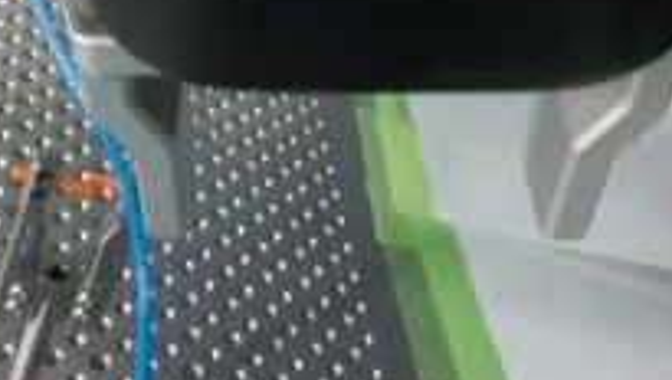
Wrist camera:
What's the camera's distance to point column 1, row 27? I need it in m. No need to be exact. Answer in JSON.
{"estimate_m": 0.54}
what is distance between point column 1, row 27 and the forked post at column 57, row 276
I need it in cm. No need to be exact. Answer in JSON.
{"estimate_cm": 30}
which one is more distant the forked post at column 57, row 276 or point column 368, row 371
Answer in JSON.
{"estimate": "point column 368, row 371"}
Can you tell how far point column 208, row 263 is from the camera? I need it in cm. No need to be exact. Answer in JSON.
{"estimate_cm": 48}
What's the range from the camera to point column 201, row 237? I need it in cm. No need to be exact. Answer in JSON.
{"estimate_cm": 49}
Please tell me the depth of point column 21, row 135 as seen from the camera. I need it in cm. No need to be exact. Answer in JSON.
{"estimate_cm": 49}
